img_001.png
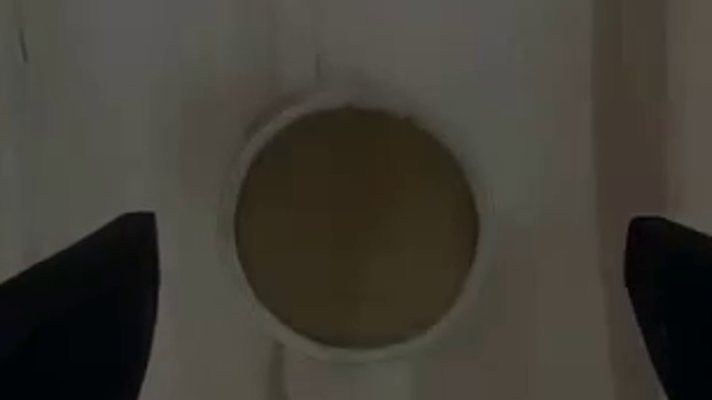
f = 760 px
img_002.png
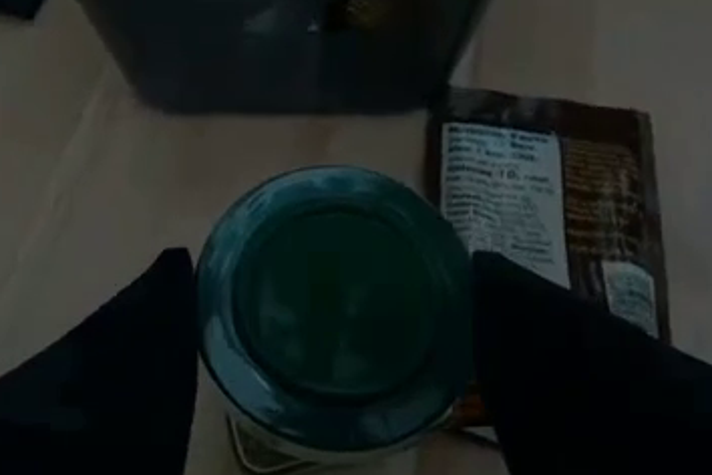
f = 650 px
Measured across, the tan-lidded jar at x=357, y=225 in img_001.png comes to 0.052 metres.
